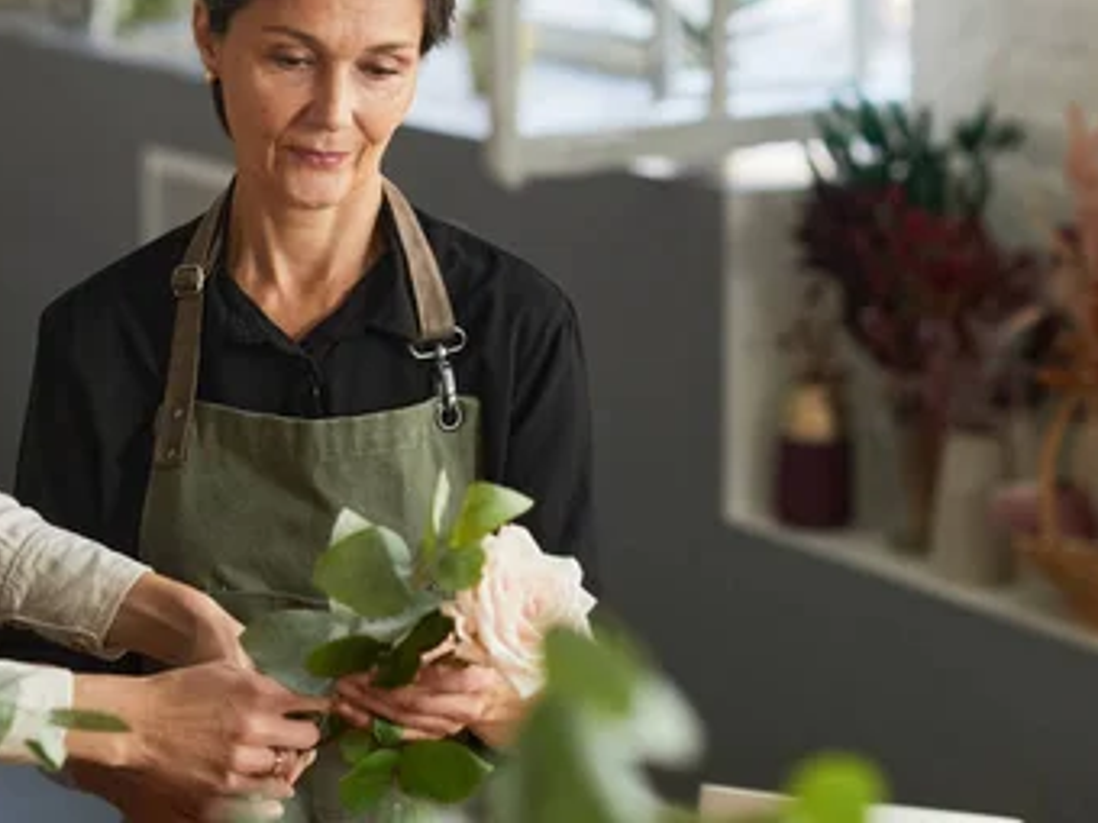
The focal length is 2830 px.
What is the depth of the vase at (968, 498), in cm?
374.0
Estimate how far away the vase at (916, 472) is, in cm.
385.9
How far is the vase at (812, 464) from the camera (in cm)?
397.9
